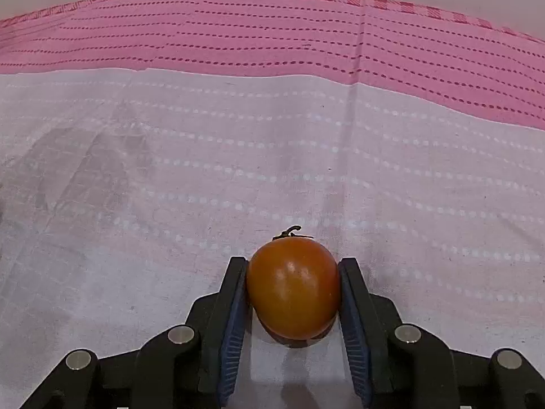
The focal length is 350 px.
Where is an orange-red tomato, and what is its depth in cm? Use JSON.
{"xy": [294, 286], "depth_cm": 9.7}
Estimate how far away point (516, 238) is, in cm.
13.2
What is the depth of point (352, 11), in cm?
26.8
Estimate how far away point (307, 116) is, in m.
0.179
